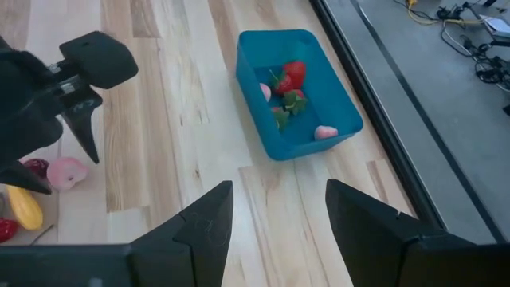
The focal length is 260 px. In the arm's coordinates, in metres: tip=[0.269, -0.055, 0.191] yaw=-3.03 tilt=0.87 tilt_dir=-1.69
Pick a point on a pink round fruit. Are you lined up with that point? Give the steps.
Pink round fruit: at (68, 171)
Spot straight below the gripper: (215, 244)
Offset right in the picture ≈ -0.157 m
Offset up in the picture ≈ 0.061 m
Picture right, in the arm's axes = (cos(yaw), sin(yaw)) = (cos(-3.03), sin(-3.03)) = (-0.994, -0.111)
Picture up, in the arm's axes = (-sin(yaw), cos(yaw)) = (0.111, -0.994)
Move = offset right * picture right + offset up * picture up = -0.157 * (-0.994, -0.111) + 0.061 * (0.111, -0.994) = (0.163, -0.043) m
Goal = tip + move = (0.269, -0.055) + (0.163, -0.043) = (0.432, -0.098) m
Distance to move = sqrt(0.163^2 + (-0.043)^2) = 0.169 m
Lined up (within 0.02 m)? 0.169 >= 0.02, so no
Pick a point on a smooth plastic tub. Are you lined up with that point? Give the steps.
Smooth plastic tub: at (268, 48)
Spot straight below the gripper: (215, 244)
Offset right in the picture ≈ 0.054 m
Offset up in the picture ≈ 0.283 m
Picture right, in the arm's axes = (cos(yaw), sin(yaw)) = (cos(-3.03), sin(-3.03)) = (-0.994, -0.111)
Picture up, in the arm's axes = (-sin(yaw), cos(yaw)) = (0.111, -0.994)
Move = offset right * picture right + offset up * picture up = 0.054 * (-0.994, -0.111) + 0.283 * (0.111, -0.994) = (-0.022, -0.287) m
Goal = tip + move = (0.269, -0.055) + (-0.022, -0.287) = (0.247, -0.342) m
Distance to move = sqrt((-0.022)^2 + (-0.287)^2) = 0.288 m
Lined up (within 0.02 m)? 0.288 >= 0.02, so no
